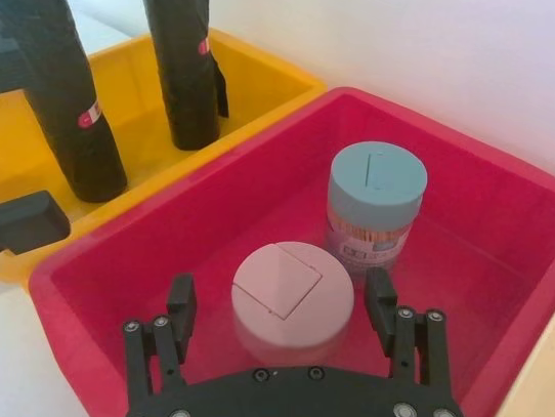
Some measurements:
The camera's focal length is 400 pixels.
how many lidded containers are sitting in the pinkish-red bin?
There are two.
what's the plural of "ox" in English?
The plural is "oxen".
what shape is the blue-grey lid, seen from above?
It's round.
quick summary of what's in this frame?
A black gripper is over a pinkish-red bin holding a pink-lidded container and a blue-grey-lidded one, with a yellow bin holding black cylindrical items beside it.
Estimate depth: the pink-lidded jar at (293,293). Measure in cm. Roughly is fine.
Roughly 16 cm.
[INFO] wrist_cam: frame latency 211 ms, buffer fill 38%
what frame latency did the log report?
It reported 211 ms.
